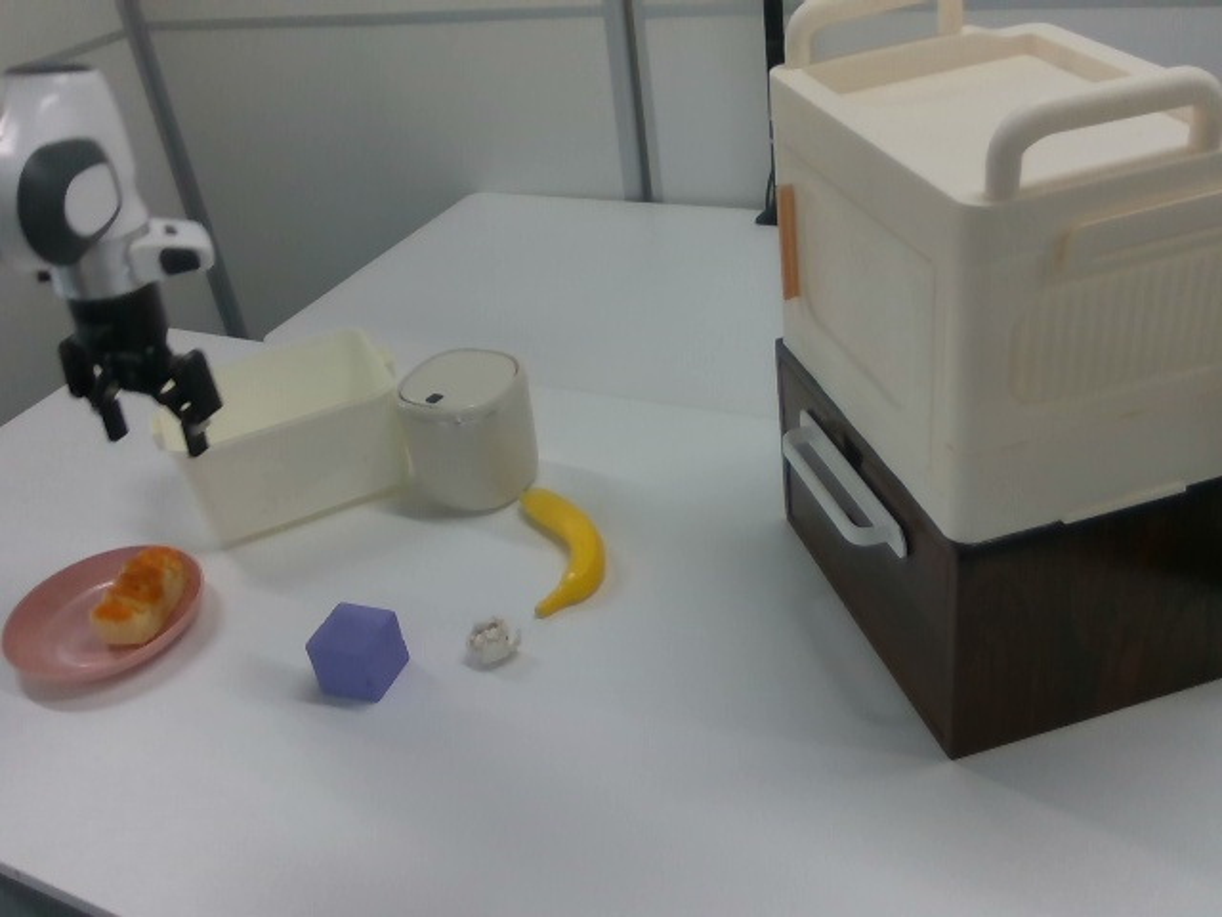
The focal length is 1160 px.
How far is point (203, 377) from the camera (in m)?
1.03
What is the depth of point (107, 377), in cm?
104.1
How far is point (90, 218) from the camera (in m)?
0.88
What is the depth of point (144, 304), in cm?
99.7
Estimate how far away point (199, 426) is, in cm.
106.3
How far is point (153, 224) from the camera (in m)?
1.00
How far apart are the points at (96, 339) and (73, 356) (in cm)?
7.7
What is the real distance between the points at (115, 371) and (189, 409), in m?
0.07
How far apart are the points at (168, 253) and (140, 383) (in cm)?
12.6
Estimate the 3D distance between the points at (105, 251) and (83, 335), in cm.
9.1
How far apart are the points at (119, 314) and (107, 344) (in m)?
0.03
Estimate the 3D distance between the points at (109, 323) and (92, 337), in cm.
2.3
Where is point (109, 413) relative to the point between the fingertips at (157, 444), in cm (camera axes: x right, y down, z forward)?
-4.3, -2.9, -0.5
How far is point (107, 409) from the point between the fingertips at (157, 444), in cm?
5.5
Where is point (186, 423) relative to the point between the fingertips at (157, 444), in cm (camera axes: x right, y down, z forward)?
4.4, -1.8, -4.7
